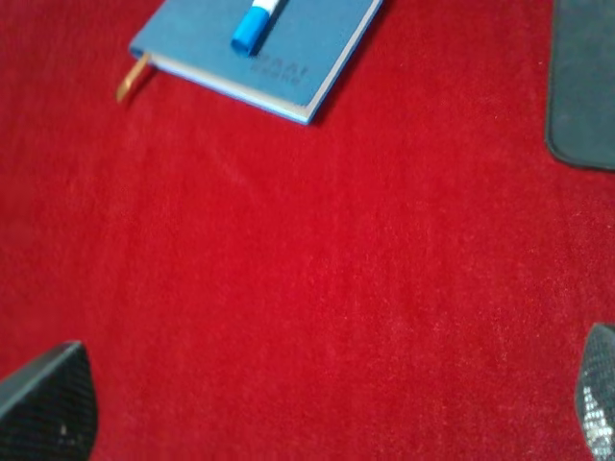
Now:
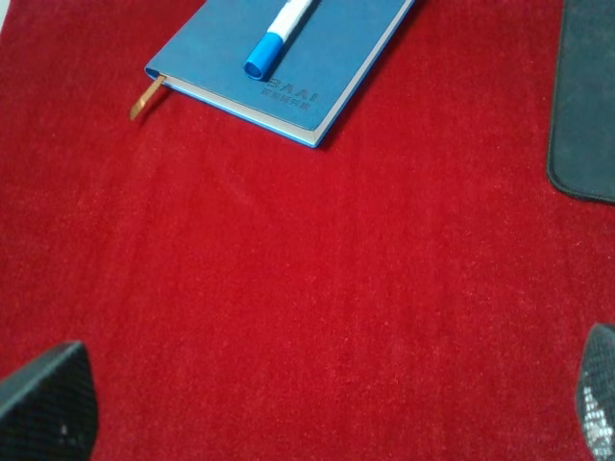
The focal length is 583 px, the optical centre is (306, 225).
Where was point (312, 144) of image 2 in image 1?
[305, 120]
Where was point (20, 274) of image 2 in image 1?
[14, 262]
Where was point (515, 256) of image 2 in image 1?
[514, 228]
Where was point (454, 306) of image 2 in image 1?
[452, 281]
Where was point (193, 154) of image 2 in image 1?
[184, 134]
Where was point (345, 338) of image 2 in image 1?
[344, 317]
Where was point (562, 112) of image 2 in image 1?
[559, 78]
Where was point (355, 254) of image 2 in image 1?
[351, 231]
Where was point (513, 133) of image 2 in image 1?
[510, 102]
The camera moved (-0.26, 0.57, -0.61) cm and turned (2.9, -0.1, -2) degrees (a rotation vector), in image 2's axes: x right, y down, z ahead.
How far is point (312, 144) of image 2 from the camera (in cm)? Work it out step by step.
Match in image 1: (305, 120)
Lens distortion: small
Corrected for the turn = (305, 120) rotated by (-2.9, 0.1, 2) degrees = (309, 150)
Parallax in y = 150 − 144 = 6 px, too small to triangulate
Depth ≈ 44.8 cm
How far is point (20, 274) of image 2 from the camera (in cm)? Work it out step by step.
Match in image 1: (14, 262)
Lens distortion: small
Corrected for the turn = (14, 262) rotated by (-2.9, 0.1, 2) degrees = (12, 281)
Parallax in x = 12 − 20 = -8 px, too small to triangulate
Depth ≈ 41.5 cm
